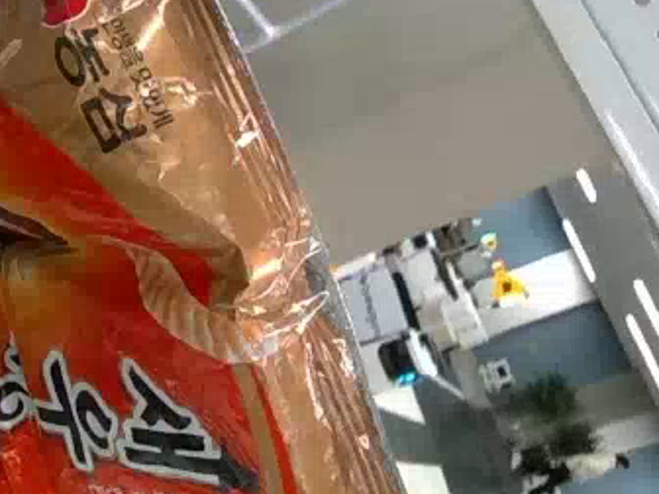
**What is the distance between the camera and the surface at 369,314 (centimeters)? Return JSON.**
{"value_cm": 420}

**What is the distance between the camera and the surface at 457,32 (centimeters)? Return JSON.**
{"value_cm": 140}

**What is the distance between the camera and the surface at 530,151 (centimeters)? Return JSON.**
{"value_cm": 183}

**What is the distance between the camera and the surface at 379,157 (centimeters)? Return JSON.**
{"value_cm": 162}

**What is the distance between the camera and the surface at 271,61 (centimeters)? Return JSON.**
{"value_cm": 150}

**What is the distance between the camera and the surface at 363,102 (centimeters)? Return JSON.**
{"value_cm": 143}

